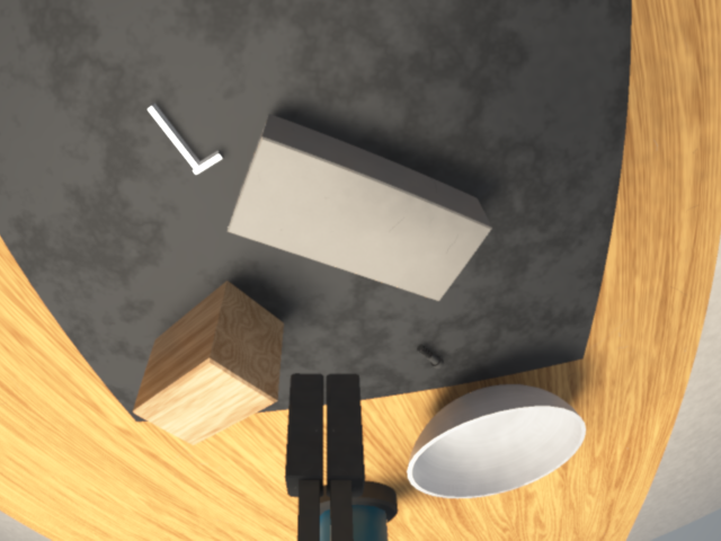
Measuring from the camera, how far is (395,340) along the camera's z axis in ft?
0.950

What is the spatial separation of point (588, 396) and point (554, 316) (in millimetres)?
120

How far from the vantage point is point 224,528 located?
0.491 m

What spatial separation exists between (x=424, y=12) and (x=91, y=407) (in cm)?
36.2

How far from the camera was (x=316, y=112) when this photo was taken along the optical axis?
19.6 cm

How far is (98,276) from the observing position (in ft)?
0.800

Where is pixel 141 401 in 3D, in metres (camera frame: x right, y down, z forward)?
(-0.120, 0.073, 0.232)

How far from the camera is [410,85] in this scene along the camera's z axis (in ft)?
0.626

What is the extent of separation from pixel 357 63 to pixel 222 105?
6.1cm

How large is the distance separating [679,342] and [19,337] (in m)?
0.510

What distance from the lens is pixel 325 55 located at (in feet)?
0.592

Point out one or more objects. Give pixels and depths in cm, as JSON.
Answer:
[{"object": "bowl", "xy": [493, 442], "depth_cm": 36.6}, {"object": "bolt", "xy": [430, 356], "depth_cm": 29.3}, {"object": "hex key", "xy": [181, 143], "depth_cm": 19.6}, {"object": "block", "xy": [356, 211], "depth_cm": 19.7}]

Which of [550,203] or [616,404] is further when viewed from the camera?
[616,404]

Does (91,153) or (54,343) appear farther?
(54,343)

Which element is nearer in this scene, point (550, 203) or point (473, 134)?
point (473, 134)

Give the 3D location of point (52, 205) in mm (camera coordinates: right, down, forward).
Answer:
(-164, -35, 212)

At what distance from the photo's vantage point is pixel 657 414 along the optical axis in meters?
0.392

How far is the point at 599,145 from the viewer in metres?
0.212
